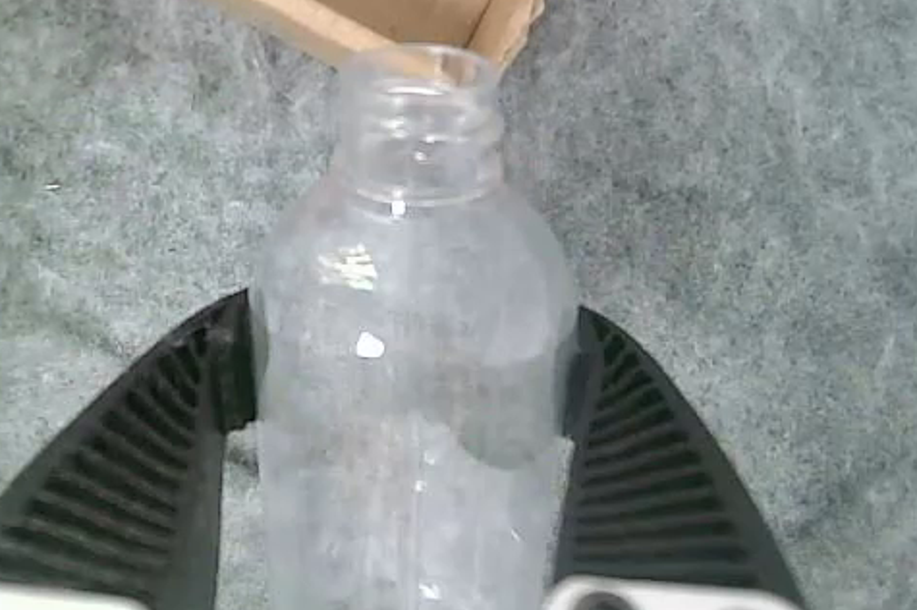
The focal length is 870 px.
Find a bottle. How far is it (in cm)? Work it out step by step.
Pixel: (414, 292)
Endpoints: (257, 348), (566, 348)
Apparent span = 566 - 257 = 309 px
True span ≈ 4.3 cm
Depth = focal length * true span / apparent span = 870 * 4.3 / 309 = 12.1 cm
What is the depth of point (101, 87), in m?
0.204
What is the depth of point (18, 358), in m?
0.203
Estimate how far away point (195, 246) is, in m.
0.206
